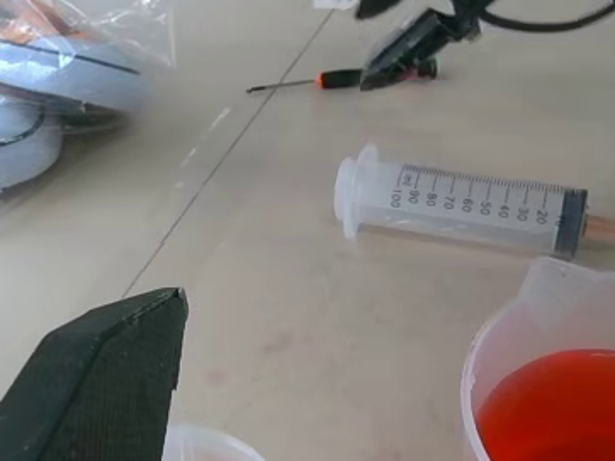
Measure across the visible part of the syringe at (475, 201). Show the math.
Physical span ≈ 13.4 cm
Opposite edges: (335, 189), (585, 212)
Span in pixels = √((585 - 335)² + (212 - 189)²) = 251 px
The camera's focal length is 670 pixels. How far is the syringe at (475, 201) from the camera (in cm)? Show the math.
Distance from the camera = focal length × physical span / span in pixels = 670 × 13.4 / 251 = 35.8 cm
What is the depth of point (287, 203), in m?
0.409
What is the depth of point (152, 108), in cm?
50.2
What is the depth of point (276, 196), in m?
0.415
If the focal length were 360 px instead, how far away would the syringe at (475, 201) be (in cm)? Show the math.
Distance from the camera = focal length × physical span / span in pixels = 360 × 13.4 / 251 = 19.2 cm
